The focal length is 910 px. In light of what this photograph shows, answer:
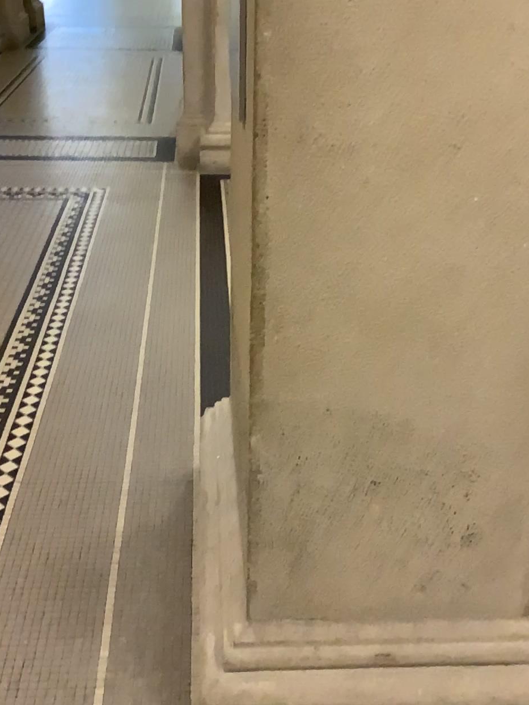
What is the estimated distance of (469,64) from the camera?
127cm

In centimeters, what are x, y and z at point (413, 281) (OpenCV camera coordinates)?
(23, -11, 142)

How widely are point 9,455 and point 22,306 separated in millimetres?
1041

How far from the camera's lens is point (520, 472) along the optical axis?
161cm

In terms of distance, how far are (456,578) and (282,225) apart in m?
0.78

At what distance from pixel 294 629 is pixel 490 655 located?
0.37 meters

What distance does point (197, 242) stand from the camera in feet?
13.7

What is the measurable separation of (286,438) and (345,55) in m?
0.64

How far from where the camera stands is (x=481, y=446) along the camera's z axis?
1.58m

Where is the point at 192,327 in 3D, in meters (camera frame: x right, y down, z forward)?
(-0.27, -0.09, 3.41)

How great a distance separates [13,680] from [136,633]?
0.92 feet

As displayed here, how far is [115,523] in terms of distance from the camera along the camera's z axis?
242cm

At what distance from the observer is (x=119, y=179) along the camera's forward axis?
4.78 m

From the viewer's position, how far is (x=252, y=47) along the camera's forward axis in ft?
4.09

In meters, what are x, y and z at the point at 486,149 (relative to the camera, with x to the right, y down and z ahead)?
(0.33, -0.30, 1.33)

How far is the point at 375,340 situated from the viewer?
1.47 metres

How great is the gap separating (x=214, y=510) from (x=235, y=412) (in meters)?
0.60

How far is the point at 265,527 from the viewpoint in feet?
5.33
